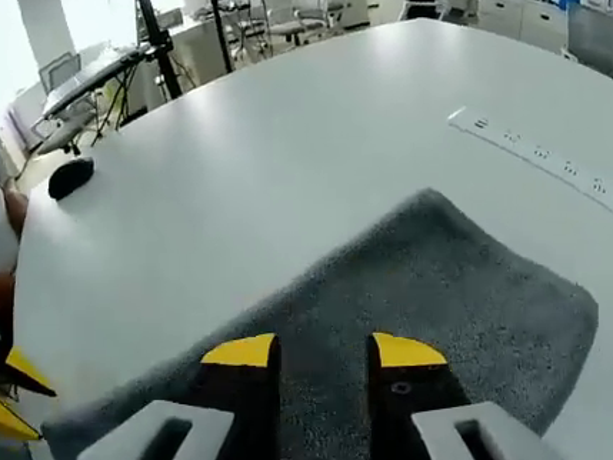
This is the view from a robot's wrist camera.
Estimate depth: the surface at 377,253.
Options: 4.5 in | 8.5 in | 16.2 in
8.5 in

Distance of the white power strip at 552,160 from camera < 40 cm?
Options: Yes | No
Yes

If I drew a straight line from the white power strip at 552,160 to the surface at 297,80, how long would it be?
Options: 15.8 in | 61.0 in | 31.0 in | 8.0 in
15.8 in

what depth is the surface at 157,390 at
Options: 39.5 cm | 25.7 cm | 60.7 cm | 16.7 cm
16.7 cm

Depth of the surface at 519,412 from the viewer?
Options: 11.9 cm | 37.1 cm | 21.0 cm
11.9 cm

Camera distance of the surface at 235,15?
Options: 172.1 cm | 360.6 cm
172.1 cm

